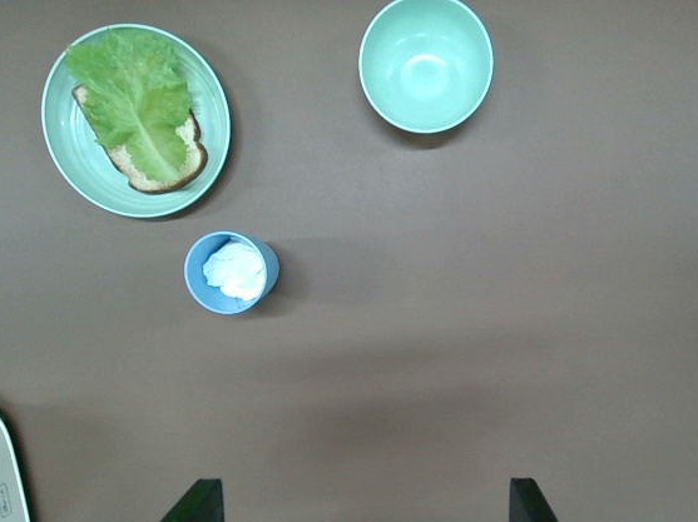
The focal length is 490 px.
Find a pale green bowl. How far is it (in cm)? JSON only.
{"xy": [426, 49], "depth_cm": 51.3}
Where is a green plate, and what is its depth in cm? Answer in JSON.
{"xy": [82, 159], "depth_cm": 52.7}
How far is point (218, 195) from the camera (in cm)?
54.7
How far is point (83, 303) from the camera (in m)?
0.56
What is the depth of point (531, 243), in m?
0.56
